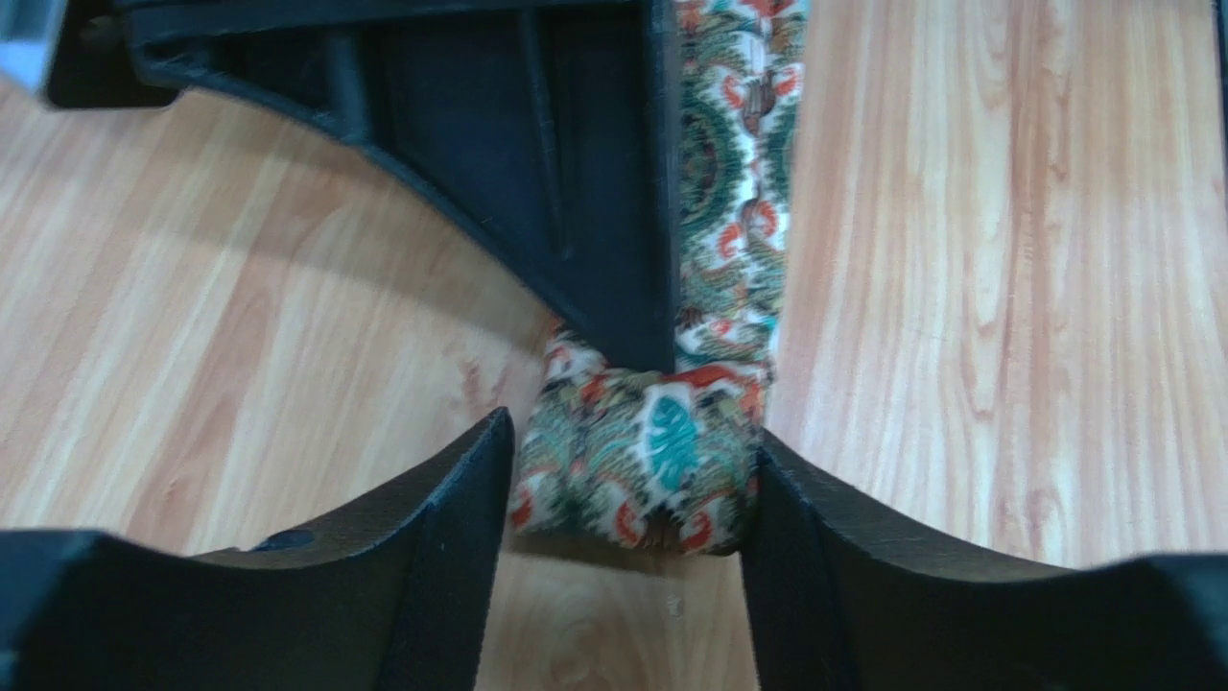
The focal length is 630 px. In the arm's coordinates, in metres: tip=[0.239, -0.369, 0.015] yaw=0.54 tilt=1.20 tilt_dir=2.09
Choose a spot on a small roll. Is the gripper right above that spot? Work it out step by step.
Small roll: pixel (642, 462)
Going straight down, the gripper lands at: (619, 431)
Gap right in the picture ≈ 0.003 m
Gap up in the picture ≈ -0.012 m
Picture right, in the arm's axes = (cos(yaw), sin(yaw)) = (cos(0.54), sin(0.54)) = (0.858, 0.514)
Picture up, in the arm's axes = (-sin(yaw), cos(yaw)) = (-0.514, 0.858)
Move = gap right × picture right + gap up × picture up = 0.003 × (0.858, 0.514) + (-0.012) × (-0.514, 0.858) = (0.009, -0.009) m
Target = tip + move = (0.239, -0.369) + (0.009, -0.009) = (0.248, -0.378) m
Length of the move = √(0.009² + (-0.009)²) = 0.013 m
Lined up (within 0.02 m)? 0.013 < 0.02, so yes
